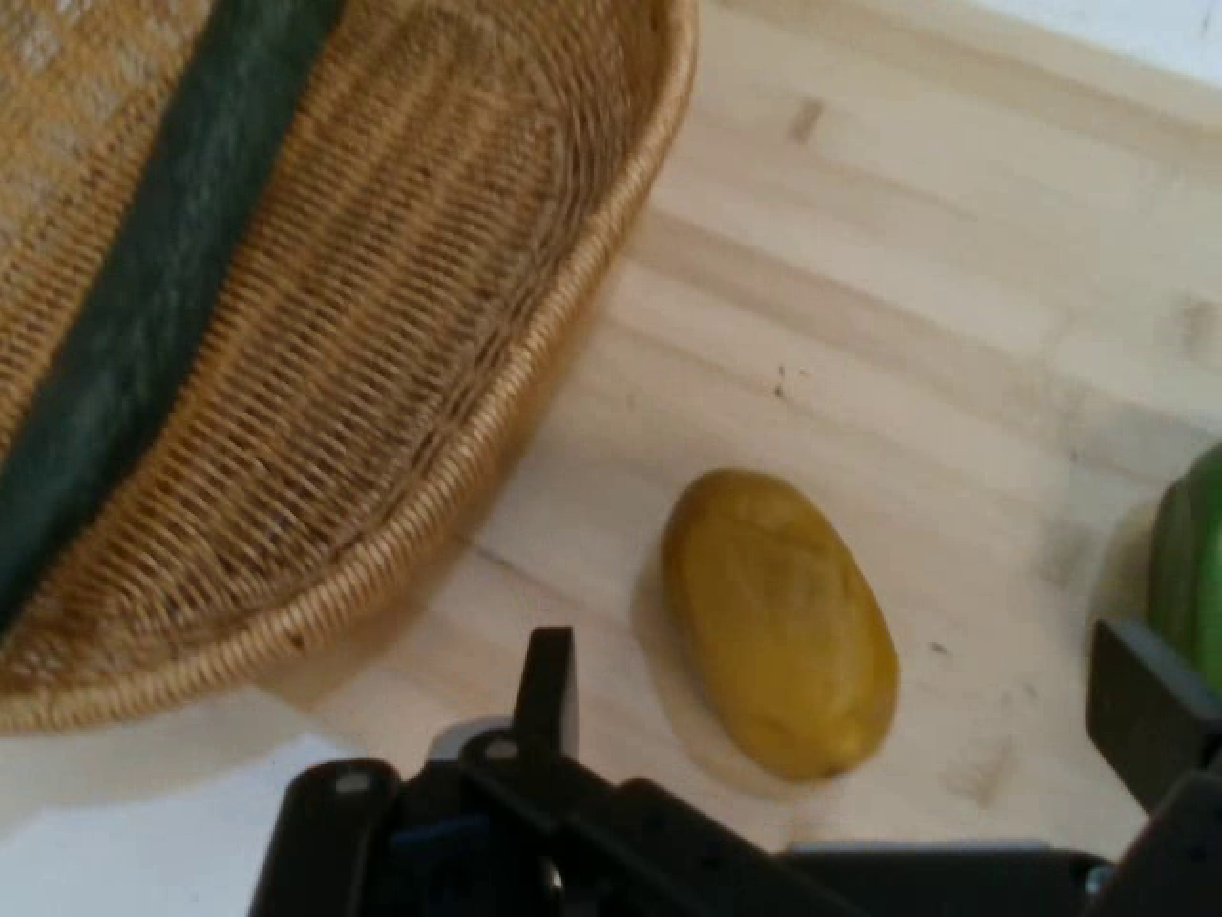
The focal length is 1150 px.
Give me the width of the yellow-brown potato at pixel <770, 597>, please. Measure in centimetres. Somewhere near 5.0 cm.
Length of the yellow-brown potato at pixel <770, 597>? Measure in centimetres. Best guess, 8.7 cm.
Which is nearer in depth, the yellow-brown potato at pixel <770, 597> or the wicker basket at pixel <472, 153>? The yellow-brown potato is closer.
